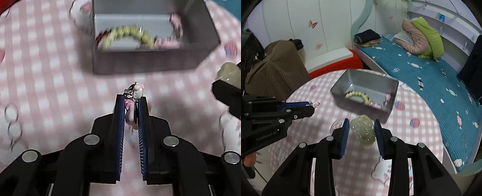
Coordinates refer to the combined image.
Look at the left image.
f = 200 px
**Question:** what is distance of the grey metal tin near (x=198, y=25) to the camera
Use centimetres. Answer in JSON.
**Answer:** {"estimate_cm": 23.7}

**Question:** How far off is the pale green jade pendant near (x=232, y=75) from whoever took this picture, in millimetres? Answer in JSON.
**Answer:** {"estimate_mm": 147}

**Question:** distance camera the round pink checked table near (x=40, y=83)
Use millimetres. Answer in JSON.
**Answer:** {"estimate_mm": 226}

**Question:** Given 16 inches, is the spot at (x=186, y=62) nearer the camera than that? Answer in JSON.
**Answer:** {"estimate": true}

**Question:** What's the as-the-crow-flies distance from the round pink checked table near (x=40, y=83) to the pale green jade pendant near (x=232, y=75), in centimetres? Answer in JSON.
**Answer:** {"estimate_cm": 20.6}

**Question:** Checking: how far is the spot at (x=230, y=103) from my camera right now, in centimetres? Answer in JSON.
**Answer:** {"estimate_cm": 12.8}

